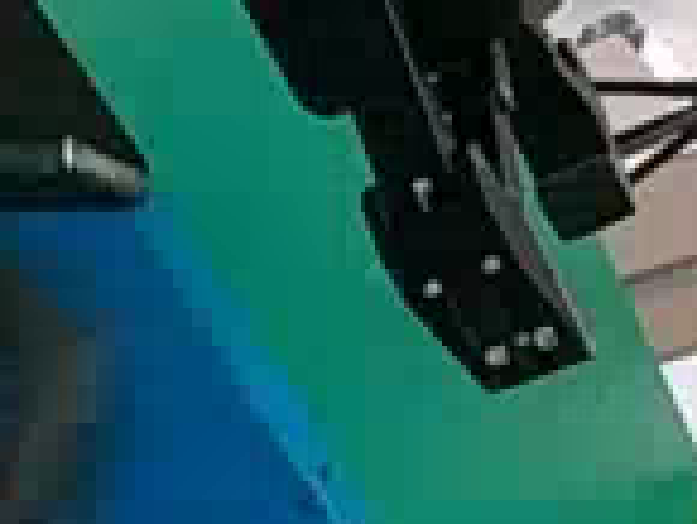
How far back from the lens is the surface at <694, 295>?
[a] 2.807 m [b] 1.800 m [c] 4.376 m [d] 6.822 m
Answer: b
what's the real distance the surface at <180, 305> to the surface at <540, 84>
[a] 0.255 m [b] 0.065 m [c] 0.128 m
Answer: c
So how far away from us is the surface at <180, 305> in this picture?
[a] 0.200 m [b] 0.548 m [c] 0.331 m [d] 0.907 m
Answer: c
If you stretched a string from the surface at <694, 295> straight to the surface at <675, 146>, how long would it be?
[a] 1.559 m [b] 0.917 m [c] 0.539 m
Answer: c
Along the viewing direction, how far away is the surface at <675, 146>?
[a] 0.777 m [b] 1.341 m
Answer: b
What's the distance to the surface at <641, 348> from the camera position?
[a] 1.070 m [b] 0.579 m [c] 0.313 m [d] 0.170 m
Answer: a
